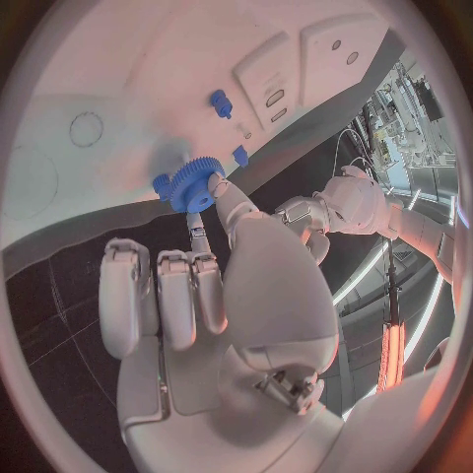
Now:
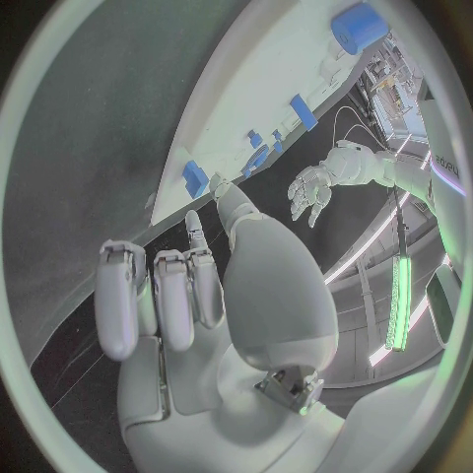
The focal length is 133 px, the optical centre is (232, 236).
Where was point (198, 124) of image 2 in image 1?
moved
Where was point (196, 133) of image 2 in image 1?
moved
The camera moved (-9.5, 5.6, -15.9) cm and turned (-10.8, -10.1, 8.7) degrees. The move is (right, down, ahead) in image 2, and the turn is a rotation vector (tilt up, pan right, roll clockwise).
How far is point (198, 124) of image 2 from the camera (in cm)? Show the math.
Match in image 1: it moved, so can't triangulate
Depth ~ 7.1 cm
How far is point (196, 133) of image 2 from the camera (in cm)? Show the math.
Match in image 1: it moved, so can't triangulate
Depth ~ 7.5 cm
